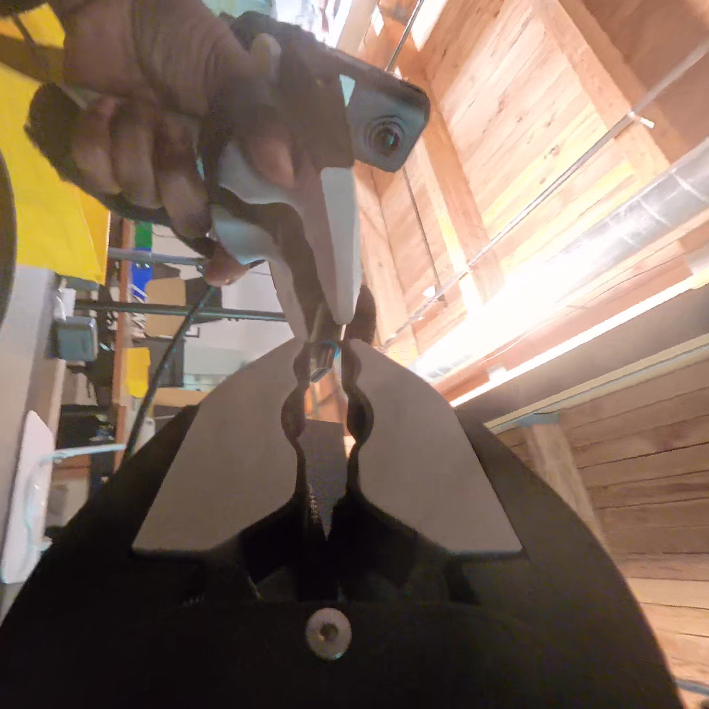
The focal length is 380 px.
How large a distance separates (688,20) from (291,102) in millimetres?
3245

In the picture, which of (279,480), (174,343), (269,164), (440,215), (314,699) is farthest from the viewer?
(440,215)

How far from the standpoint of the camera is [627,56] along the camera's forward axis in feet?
8.315

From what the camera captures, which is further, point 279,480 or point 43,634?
point 279,480

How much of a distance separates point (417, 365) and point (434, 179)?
1728mm

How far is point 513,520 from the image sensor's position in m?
0.070

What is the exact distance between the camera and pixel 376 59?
4.580 meters

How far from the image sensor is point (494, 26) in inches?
137.45

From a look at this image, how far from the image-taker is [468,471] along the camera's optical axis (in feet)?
0.260

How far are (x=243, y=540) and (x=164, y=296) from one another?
2.377 meters

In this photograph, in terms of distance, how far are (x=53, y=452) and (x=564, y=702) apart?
0.788 metres

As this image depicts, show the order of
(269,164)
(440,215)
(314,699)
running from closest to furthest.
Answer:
1. (314,699)
2. (269,164)
3. (440,215)

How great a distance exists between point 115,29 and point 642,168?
2553 mm

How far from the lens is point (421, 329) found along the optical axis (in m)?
4.192

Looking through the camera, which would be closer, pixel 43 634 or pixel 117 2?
pixel 43 634

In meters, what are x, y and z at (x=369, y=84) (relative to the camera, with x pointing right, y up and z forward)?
(0.007, 0.143, 0.211)

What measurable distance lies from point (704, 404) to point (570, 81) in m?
2.283

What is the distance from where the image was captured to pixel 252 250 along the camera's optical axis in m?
0.178

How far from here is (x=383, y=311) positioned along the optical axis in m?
4.252

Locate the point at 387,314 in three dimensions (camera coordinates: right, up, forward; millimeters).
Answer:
(342, 433, 4262)

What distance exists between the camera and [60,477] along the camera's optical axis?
2338mm

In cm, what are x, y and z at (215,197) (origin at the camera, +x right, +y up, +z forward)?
(-6.1, 6.8, 16.6)
